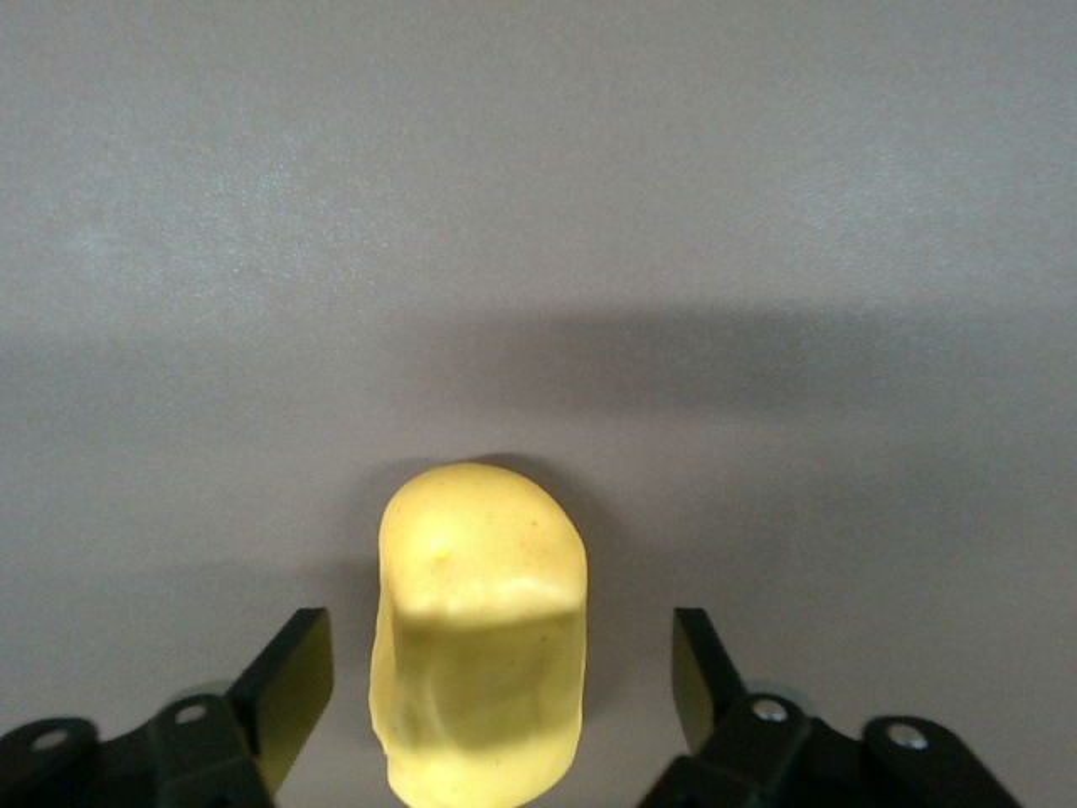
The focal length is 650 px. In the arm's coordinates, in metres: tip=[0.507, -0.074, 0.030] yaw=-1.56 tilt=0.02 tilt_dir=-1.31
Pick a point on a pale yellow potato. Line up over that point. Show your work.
Pale yellow potato: at (480, 643)
Spot straight below the gripper: (502, 657)
Gap right in the image ~ -0.005 m
Gap up in the image ~ 0.009 m
Image right, in the arm's axes = (cos(yaw), sin(yaw)) = (cos(-1.56), sin(-1.56)) = (0.011, -1.000)
Image up, in the arm's axes = (-sin(yaw), cos(yaw)) = (1.000, 0.011)
Move = gap right * image right + gap up * image up = -0.005 * (0.011, -1.000) + 0.009 * (1.000, 0.011) = (0.009, 0.005) m
Goal = tip + move = (0.507, -0.074) + (0.009, 0.005) = (0.516, -0.069) m
Distance to move = sqrt(0.009**2 + 0.005**2) = 0.010 m
Lined up to begin with (within 0.02 m)? 0.010 < 0.02, so yes
